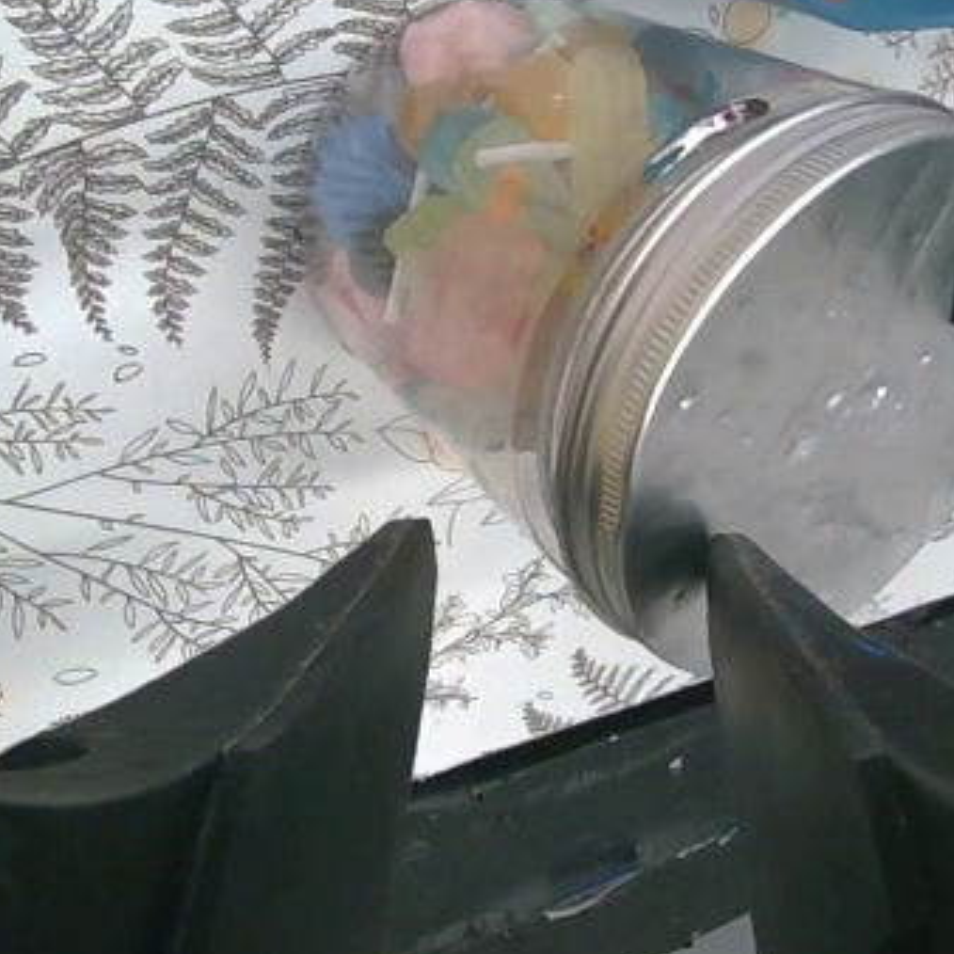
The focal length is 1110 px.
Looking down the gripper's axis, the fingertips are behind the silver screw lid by 10 mm.
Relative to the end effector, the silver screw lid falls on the right.
